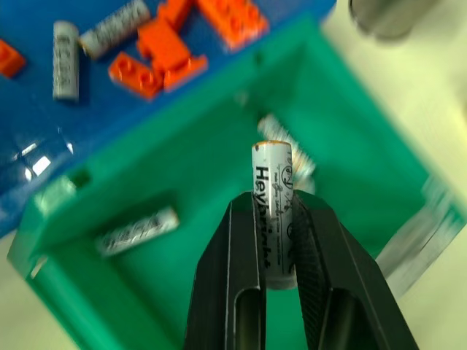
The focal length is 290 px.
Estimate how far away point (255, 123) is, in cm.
18.5
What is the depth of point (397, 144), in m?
0.13
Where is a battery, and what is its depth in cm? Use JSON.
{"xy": [274, 211], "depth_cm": 8.8}
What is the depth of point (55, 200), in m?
0.10
